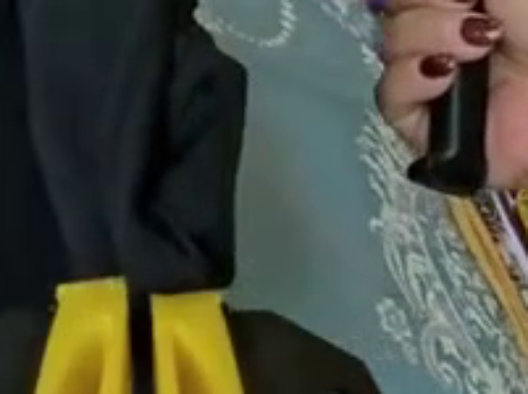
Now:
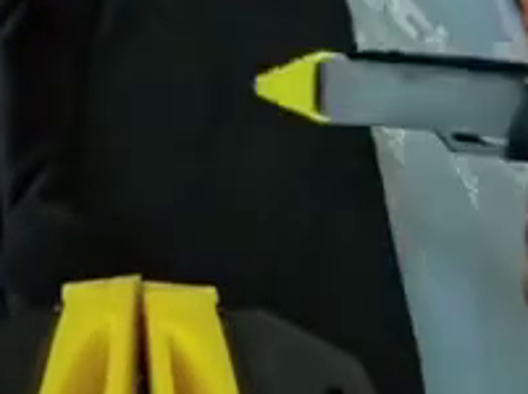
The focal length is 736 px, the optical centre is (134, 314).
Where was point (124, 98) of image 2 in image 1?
out of view
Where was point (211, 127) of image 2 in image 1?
out of view
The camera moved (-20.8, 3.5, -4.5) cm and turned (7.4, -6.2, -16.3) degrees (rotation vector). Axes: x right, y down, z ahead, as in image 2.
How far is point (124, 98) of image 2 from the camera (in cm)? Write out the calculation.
Same point in image 1: out of view, so can't triangulate
Estimated depth ≈ 49.6 cm
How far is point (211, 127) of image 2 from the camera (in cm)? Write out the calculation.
Same point in image 1: out of view, so can't triangulate
Estimated depth ≈ 54.8 cm
